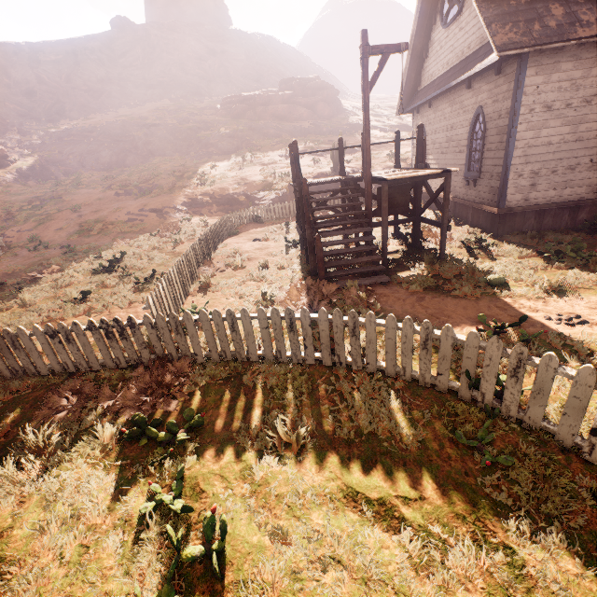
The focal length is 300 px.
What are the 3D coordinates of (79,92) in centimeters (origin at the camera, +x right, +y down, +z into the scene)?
(-3561, -3348, 4859)

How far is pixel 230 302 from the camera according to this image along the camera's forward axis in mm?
7668

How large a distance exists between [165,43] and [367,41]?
68.9 meters

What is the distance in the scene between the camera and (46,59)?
161 ft

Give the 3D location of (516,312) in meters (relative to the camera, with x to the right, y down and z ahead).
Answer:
(4.11, 0.26, 5.63)

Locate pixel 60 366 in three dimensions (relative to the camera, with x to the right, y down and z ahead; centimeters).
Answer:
(-438, 124, 548)

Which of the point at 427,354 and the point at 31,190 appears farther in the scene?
the point at 31,190

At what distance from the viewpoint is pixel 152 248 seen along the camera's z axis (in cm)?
1473

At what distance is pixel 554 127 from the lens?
27.6 ft

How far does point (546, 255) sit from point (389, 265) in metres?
3.71

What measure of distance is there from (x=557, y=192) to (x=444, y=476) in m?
10.2

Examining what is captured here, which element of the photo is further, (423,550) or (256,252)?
(256,252)

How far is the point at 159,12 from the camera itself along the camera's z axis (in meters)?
62.9

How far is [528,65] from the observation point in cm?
786

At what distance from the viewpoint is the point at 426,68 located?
1438cm

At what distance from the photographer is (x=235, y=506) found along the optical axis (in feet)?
9.62

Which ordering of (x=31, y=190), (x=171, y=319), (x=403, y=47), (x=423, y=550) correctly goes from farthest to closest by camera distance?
(x=31, y=190)
(x=403, y=47)
(x=171, y=319)
(x=423, y=550)

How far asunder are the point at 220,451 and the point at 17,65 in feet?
241

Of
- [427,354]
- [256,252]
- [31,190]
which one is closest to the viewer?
[427,354]

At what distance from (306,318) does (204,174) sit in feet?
88.4

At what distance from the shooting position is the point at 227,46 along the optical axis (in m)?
59.4

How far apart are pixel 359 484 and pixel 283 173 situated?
78.6 ft

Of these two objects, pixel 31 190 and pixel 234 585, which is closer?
pixel 234 585
